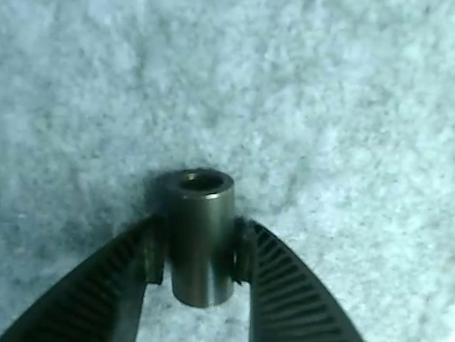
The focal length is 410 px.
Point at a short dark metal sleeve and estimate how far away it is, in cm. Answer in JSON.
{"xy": [198, 198], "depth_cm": 10.0}
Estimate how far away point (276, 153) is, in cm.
11.5
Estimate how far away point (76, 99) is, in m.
0.103
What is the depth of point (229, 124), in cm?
11.0
